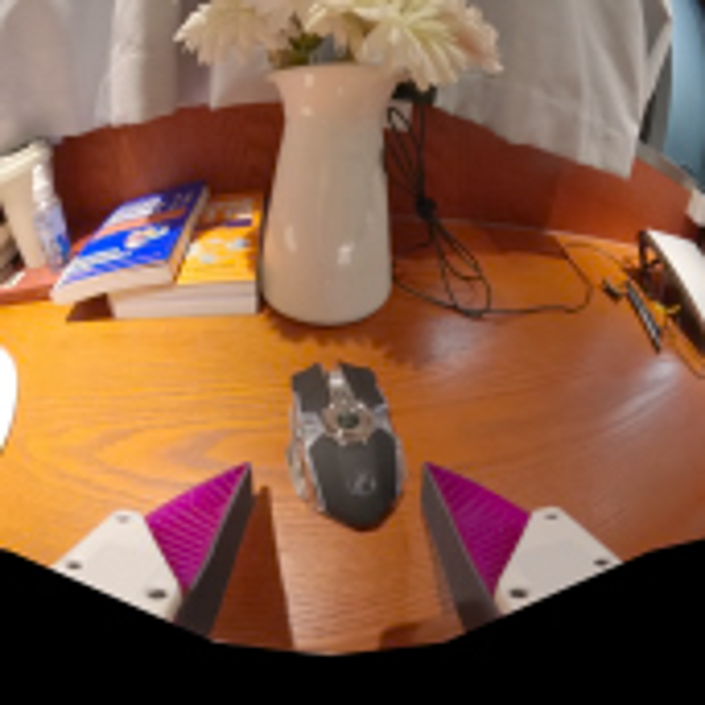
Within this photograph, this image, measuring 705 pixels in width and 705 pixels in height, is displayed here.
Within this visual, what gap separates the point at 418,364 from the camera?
30.3 centimetres

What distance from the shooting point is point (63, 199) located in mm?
369

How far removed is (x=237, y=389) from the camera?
268 millimetres

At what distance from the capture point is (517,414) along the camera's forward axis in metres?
0.272

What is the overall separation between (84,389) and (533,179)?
0.666 metres

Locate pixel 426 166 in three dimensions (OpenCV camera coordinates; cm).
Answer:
(11.0, -26.3, 46.2)

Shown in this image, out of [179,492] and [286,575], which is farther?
[179,492]

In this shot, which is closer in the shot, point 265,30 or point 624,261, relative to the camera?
point 265,30

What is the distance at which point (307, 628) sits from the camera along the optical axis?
0.499 feet

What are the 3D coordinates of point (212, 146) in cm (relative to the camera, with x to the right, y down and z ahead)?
(-18.1, -26.8, 39.0)

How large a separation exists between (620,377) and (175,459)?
425mm

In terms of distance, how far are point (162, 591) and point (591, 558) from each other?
4.41 inches

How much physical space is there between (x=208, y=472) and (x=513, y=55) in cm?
45.9

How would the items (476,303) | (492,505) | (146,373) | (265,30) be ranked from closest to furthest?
(492,505) → (265,30) → (146,373) → (476,303)

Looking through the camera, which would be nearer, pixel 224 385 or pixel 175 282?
pixel 224 385

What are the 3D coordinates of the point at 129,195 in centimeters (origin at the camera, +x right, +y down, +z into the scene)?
(-31.4, -21.9, 40.4)

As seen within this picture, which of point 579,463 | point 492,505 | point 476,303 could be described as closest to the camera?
point 492,505

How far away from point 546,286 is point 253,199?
400 millimetres

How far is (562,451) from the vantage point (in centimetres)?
24.6

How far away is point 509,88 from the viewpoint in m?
0.266

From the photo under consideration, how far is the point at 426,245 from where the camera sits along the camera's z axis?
1.537ft

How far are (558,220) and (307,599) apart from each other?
674 millimetres

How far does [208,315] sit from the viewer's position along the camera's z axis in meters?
0.324
